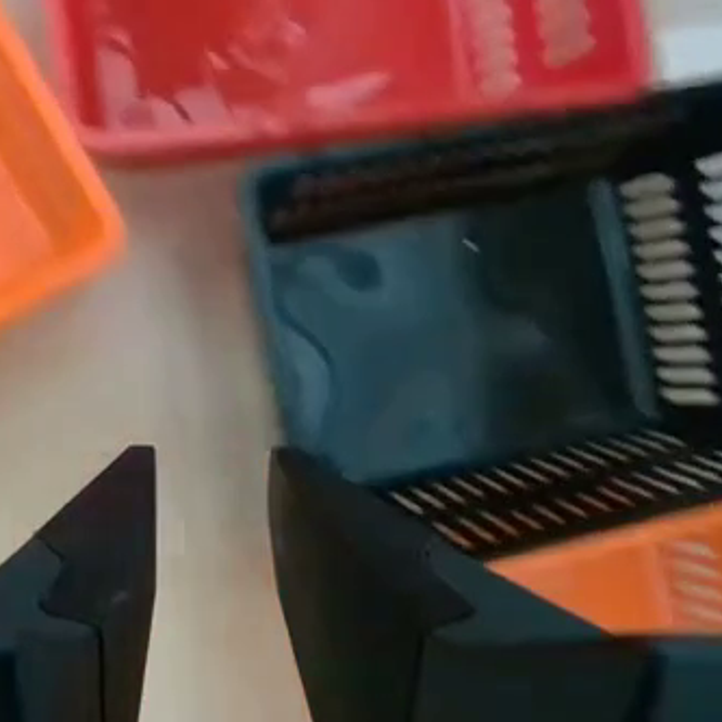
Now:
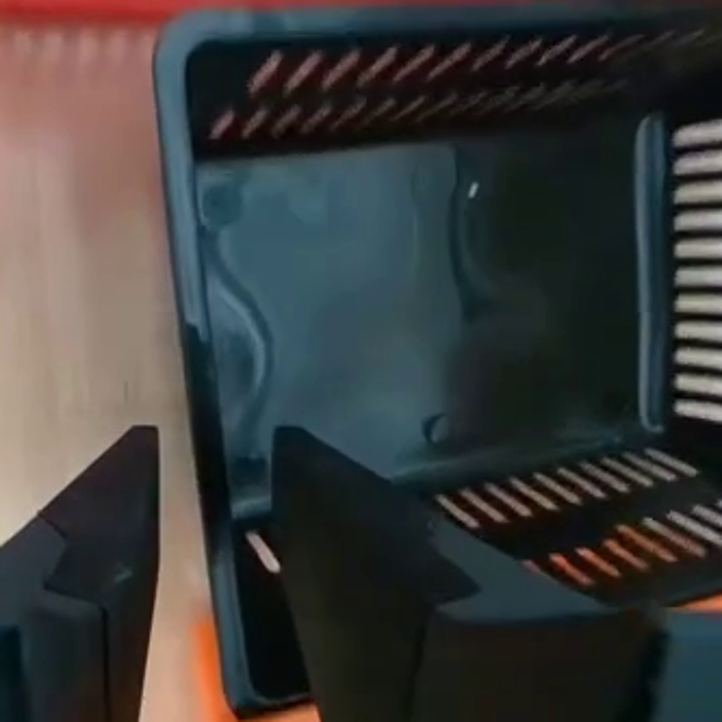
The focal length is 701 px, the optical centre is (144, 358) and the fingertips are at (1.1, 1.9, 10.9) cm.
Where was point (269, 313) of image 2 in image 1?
[331, 349]
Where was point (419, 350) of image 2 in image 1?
[447, 369]
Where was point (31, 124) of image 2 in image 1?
[167, 234]
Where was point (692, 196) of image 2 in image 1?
[640, 232]
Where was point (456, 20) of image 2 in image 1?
[428, 141]
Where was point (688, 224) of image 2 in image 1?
[641, 253]
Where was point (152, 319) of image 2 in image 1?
[251, 357]
